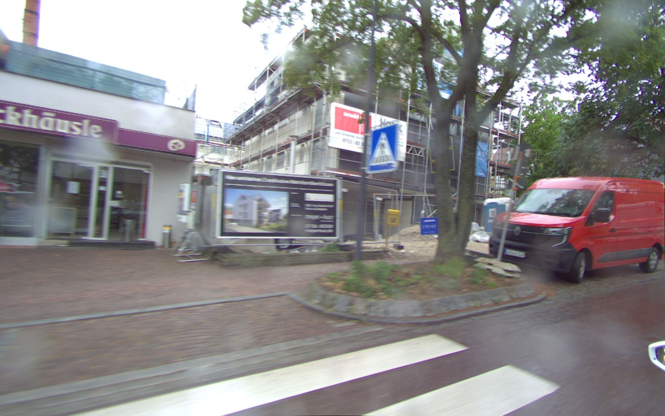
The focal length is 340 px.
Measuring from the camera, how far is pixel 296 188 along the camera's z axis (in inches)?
362

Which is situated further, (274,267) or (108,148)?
(108,148)

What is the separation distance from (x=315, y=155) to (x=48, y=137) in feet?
40.0

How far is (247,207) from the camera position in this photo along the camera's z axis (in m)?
8.65

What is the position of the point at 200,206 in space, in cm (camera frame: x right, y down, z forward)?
(-440, -11, 1114)

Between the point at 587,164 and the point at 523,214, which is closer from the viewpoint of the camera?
the point at 523,214

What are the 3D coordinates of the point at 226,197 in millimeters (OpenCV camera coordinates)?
(-2694, -320, 8475)

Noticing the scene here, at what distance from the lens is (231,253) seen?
25.7ft

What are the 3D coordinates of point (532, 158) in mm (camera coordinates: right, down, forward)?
(13864, -3526, 23955)

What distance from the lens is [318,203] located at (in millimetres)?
9427

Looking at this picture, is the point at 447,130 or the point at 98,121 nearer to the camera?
the point at 447,130

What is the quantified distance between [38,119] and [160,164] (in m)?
3.12

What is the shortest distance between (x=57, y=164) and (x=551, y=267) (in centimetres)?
1692

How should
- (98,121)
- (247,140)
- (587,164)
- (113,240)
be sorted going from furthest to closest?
(247,140)
(587,164)
(113,240)
(98,121)

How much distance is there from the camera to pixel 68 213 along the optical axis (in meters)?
10.3

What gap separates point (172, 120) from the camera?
10966 millimetres

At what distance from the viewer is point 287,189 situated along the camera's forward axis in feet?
29.7

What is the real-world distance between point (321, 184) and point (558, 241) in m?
5.84

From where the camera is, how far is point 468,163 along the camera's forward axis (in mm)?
7417

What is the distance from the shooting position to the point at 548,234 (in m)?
7.54

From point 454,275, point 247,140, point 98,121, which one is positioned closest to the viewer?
point 454,275

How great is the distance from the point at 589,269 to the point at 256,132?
25.0m

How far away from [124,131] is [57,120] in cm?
144
